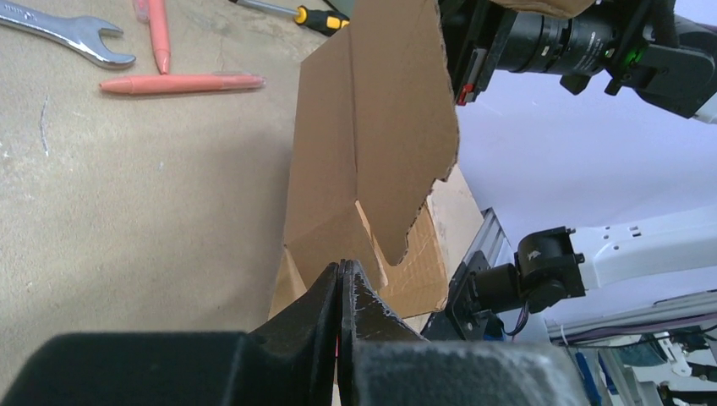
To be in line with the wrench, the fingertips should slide 16.2 cm left.
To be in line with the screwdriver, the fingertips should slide 4.0 cm left.
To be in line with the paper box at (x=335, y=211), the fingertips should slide 0.5 cm left.
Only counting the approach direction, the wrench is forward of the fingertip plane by 13.8 cm.
